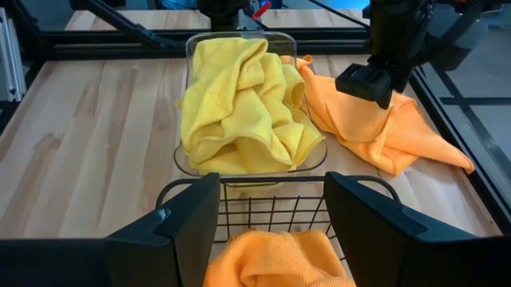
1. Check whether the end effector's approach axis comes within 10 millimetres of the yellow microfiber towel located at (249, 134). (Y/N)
N
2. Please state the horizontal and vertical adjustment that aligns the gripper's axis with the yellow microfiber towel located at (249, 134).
left by 15 millimetres, then down by 24 millimetres
